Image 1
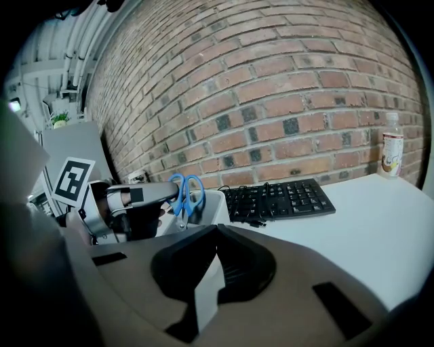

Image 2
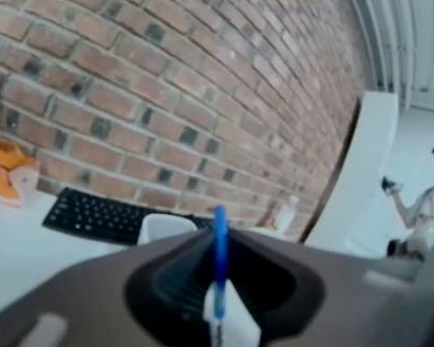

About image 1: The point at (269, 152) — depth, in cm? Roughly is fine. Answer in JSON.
{"result_cm": 26}
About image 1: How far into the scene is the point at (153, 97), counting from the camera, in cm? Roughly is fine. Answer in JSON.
{"result_cm": 32}
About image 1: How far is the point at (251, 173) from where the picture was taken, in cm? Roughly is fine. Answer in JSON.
{"result_cm": 30}
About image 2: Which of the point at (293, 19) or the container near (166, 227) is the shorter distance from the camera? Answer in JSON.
{"result": "container near (166, 227)"}
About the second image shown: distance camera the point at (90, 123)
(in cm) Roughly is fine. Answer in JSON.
{"result_cm": 26}
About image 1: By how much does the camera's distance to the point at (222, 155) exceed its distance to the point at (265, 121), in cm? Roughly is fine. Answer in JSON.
{"result_cm": 8}
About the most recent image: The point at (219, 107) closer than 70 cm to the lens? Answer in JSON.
{"result": true}
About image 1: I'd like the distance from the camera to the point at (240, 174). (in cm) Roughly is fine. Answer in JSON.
{"result_cm": 31}
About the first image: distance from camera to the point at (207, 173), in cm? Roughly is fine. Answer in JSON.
{"result_cm": 36}
